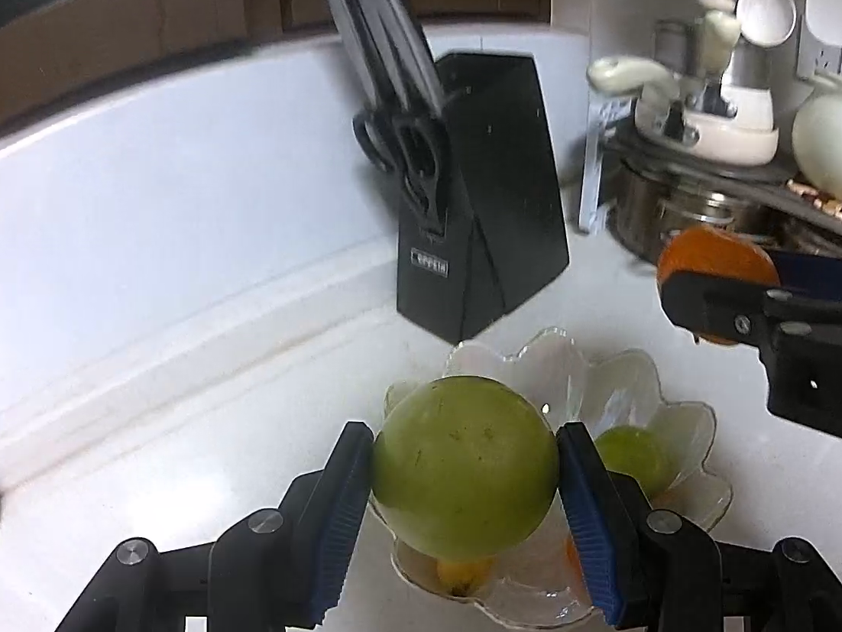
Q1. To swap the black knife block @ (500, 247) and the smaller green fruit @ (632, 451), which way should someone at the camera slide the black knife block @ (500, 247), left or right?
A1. right

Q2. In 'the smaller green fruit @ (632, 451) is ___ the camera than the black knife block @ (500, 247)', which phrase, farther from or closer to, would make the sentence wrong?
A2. farther from

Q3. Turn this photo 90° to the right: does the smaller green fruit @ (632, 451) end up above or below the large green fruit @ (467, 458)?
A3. below

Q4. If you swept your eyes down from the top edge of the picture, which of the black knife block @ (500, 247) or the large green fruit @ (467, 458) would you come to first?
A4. the black knife block

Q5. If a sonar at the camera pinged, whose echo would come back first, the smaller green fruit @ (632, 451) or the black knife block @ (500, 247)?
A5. the smaller green fruit

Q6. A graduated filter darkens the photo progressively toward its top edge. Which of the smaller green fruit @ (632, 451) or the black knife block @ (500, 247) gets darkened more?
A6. the black knife block

